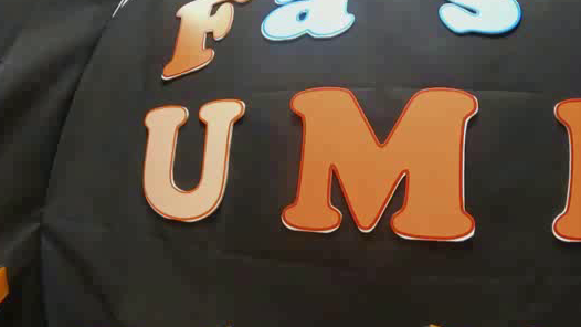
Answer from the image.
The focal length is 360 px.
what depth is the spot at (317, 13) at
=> About 78.5 cm.
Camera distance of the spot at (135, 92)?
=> About 86.8 cm.
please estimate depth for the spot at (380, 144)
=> About 60.6 cm.
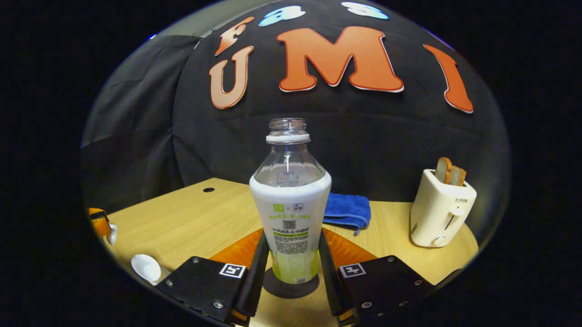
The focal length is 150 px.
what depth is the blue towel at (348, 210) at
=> About 30.8 cm.
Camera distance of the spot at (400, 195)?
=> About 34.3 cm.
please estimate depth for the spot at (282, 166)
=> About 8.3 cm.
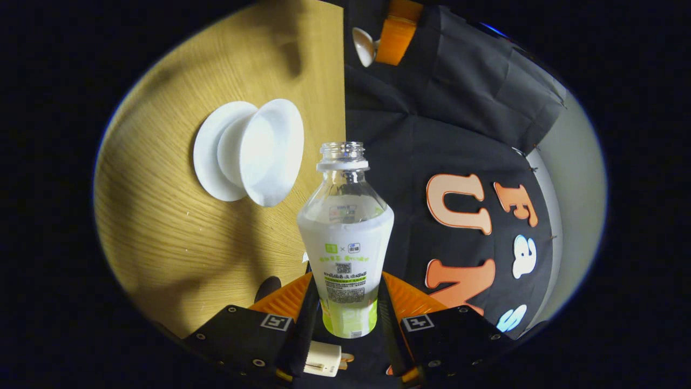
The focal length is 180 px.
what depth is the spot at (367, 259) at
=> About 8.7 cm.
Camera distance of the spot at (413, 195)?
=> About 54.8 cm.
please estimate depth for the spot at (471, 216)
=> About 49.6 cm.
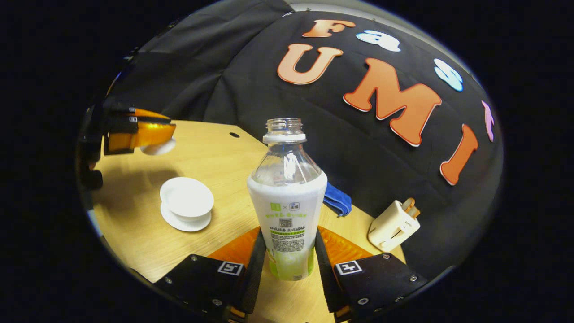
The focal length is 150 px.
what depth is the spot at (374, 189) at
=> About 47.2 cm.
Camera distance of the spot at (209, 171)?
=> About 33.0 cm.
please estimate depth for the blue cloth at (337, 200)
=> About 43.7 cm.
